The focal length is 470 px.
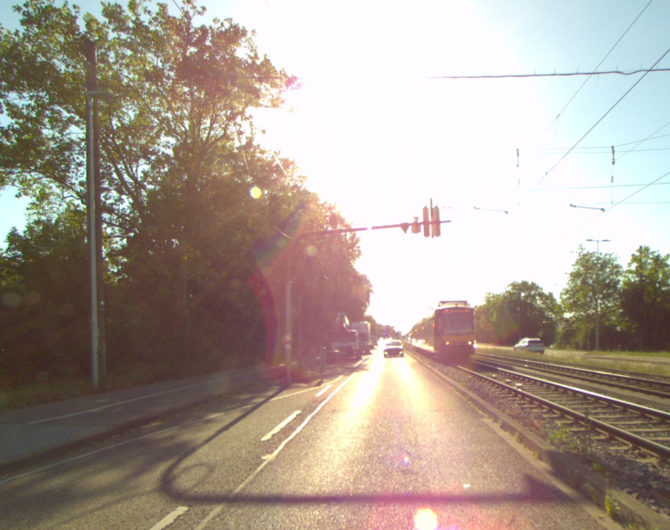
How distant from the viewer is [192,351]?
22.2 meters

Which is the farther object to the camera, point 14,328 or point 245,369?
point 245,369

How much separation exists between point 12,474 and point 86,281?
1109cm

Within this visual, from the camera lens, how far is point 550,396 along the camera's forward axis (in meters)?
11.8

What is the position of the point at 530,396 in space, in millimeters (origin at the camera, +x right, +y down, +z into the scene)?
(5328, 3523, 11961)

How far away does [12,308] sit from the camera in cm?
1573

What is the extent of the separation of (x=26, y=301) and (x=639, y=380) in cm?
1960

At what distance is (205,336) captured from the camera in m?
22.8

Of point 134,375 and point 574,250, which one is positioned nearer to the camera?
point 134,375

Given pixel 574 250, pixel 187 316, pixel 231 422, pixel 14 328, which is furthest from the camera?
pixel 574 250

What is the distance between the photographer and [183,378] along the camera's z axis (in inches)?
748

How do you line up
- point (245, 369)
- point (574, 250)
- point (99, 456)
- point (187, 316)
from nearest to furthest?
point (99, 456) < point (187, 316) < point (245, 369) < point (574, 250)

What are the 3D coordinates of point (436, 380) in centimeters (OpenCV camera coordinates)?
(380, 429, 1696)

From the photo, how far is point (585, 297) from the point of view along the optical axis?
55.5 metres

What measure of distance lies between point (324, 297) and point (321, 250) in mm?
10123

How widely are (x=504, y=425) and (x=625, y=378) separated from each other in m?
11.5

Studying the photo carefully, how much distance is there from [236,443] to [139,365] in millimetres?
11566

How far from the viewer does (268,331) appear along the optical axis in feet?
113

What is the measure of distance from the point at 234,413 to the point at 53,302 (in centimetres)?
843

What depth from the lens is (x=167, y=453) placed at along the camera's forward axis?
7369 millimetres

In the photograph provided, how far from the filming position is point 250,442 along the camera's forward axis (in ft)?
25.8

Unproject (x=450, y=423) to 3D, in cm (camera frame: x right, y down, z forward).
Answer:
(218, 296, 839)
